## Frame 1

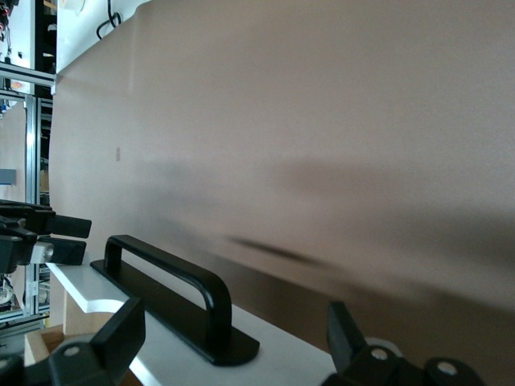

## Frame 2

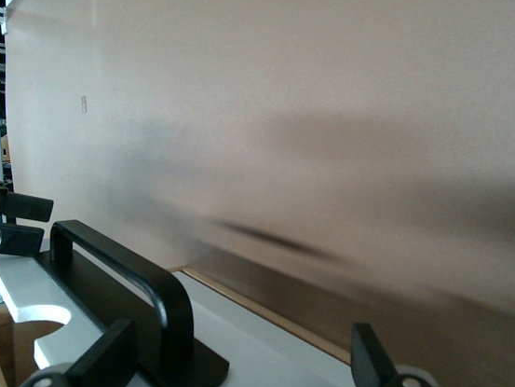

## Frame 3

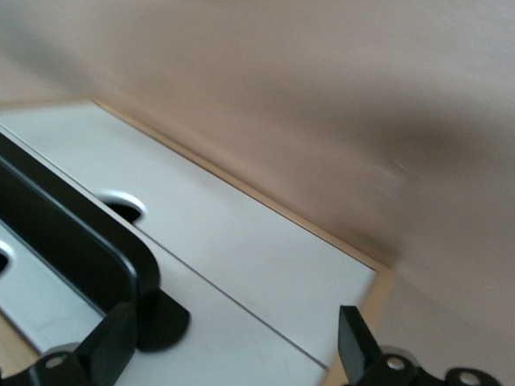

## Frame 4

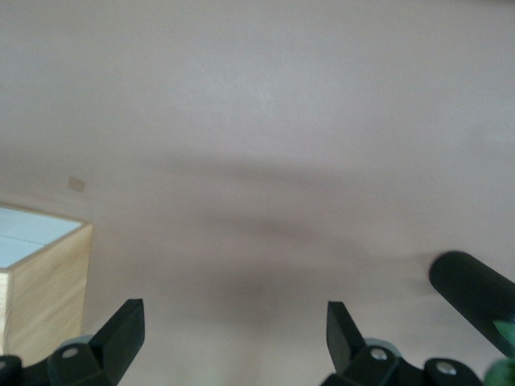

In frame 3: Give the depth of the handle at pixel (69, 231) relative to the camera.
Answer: Approx. 18.7 cm.
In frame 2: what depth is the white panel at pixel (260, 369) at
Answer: Approx. 16.3 cm.
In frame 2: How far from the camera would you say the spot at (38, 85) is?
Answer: Approx. 86.4 cm.
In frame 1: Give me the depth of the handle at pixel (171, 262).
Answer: Approx. 20.9 cm.
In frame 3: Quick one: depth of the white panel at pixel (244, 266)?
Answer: Approx. 22.7 cm.
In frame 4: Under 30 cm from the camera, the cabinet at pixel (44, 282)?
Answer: No.
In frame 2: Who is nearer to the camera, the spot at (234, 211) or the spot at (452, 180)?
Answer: The spot at (452, 180).
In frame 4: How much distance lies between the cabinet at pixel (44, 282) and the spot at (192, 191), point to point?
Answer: Approx. 27.0 cm.
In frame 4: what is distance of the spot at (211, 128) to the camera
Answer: Approx. 54.8 cm.
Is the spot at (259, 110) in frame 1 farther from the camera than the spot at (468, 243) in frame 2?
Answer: Yes.
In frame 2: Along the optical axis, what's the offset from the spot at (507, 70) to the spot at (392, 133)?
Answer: Approx. 4.9 cm.
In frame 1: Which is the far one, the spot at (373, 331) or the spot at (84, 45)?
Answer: The spot at (84, 45).
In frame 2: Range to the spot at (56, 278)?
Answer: Approx. 23.4 cm.
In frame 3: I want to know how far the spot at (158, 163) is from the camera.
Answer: Approx. 29.8 cm.
